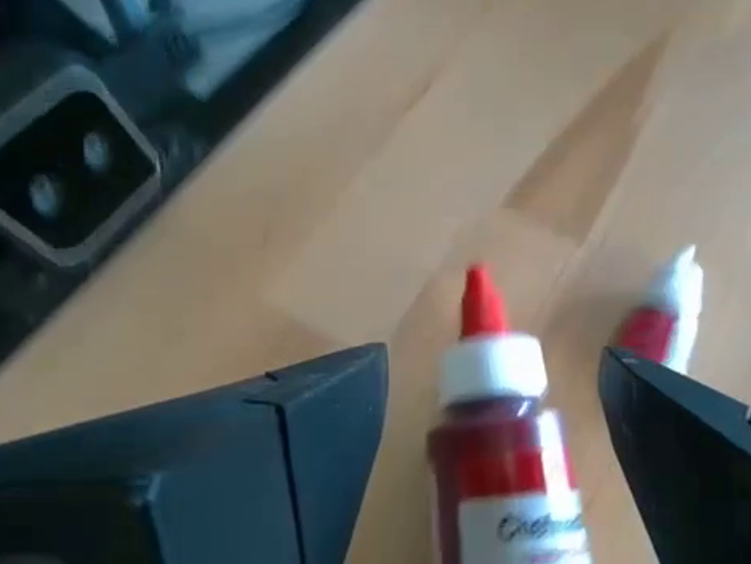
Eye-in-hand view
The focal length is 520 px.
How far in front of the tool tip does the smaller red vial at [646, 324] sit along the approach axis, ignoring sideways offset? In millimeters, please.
About 37mm.

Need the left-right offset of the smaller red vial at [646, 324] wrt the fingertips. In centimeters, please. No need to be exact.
4cm to the right.

